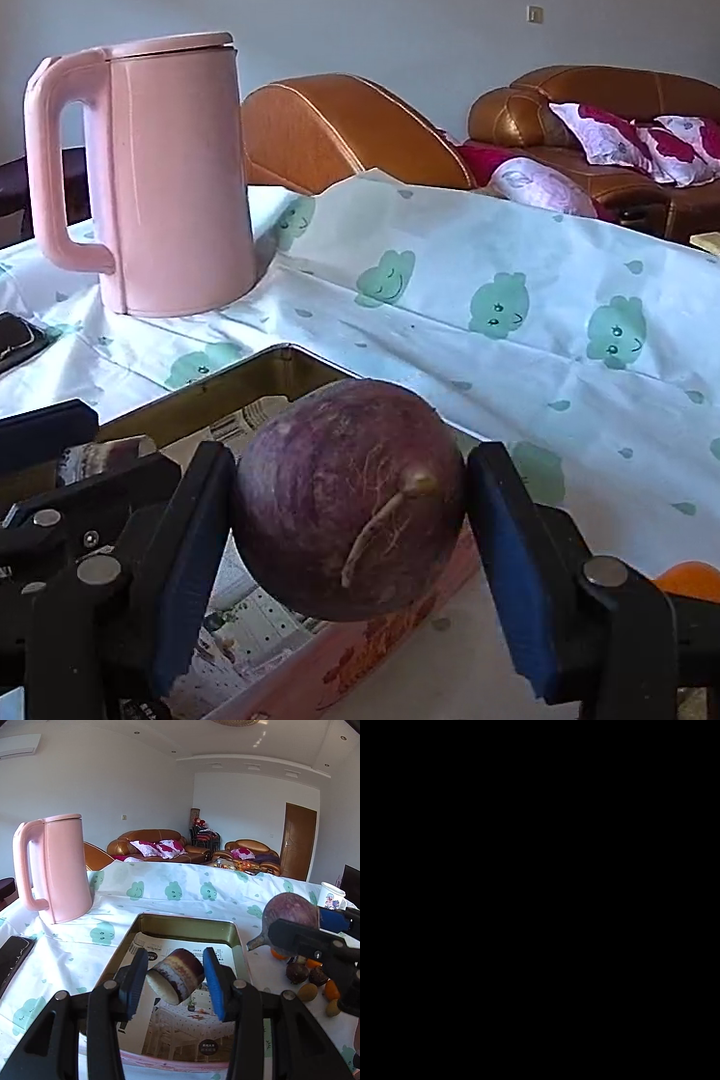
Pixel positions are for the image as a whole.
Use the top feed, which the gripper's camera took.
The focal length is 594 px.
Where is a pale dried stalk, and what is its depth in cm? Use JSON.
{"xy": [368, 534], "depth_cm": 9.3}
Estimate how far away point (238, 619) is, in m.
0.211
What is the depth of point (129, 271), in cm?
44.4
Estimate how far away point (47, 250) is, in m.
0.395
